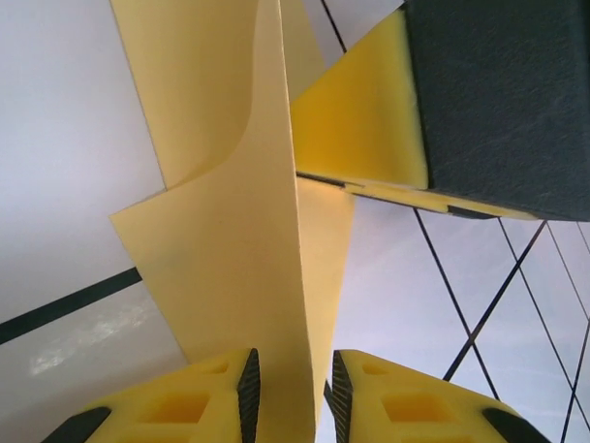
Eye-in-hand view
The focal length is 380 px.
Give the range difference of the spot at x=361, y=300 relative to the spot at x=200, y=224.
The distance from the camera to the spot at x=361, y=300 minus the distance to the spot at x=200, y=224 comes out to 0.041 metres.

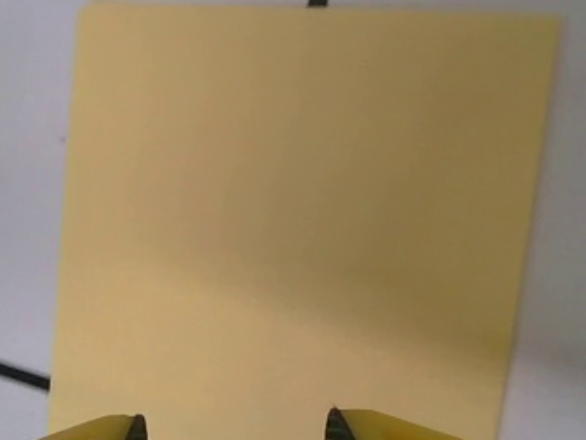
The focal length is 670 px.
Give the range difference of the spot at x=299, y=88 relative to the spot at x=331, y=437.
The distance from the camera to the spot at x=299, y=88 minus the distance to the spot at x=331, y=437 comes out to 0.037 metres.

